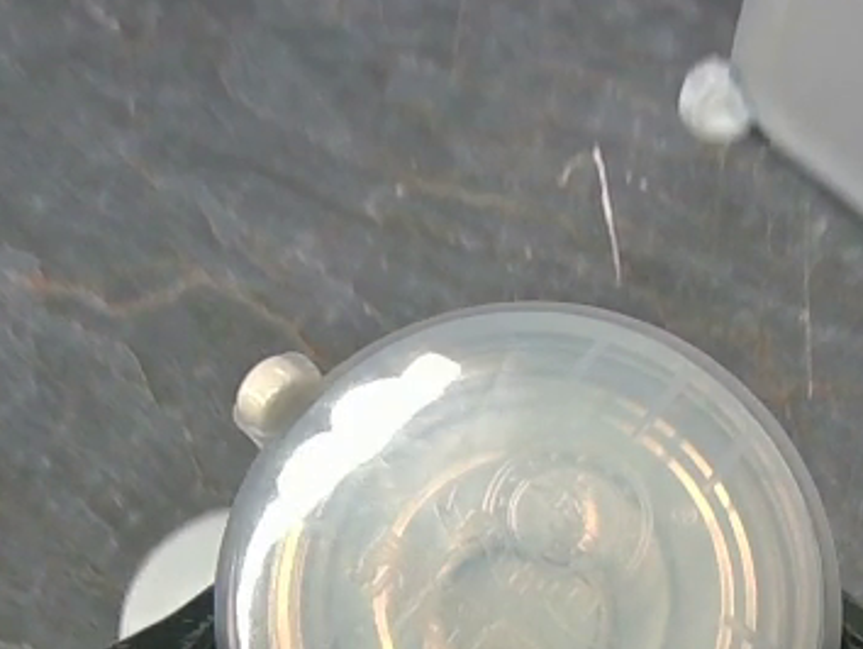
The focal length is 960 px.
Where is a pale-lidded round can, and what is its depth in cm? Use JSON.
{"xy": [525, 606], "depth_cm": 10.0}
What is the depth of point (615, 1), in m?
0.444
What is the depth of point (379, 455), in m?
0.105
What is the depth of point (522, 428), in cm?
10.5
